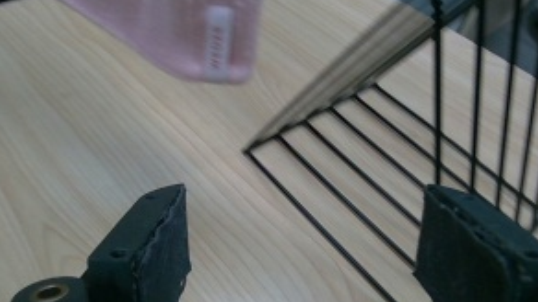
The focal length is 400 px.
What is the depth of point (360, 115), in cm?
36.6
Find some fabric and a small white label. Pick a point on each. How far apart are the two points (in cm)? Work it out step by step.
Fabric: pixel (179, 10), depth ≈ 18.3 cm
Small white label: pixel (218, 13), depth ≈ 18.0 cm
Difference in the image plane ≈ 1.8 cm
Depth difference = 18.3 − 18.0 = 0.3 cm
Distance = √(difference in the image plane² + depth difference²) = √(1.8² + 0.3²) = 1.8 cm
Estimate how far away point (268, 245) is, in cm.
27.7
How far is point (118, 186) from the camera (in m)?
0.294
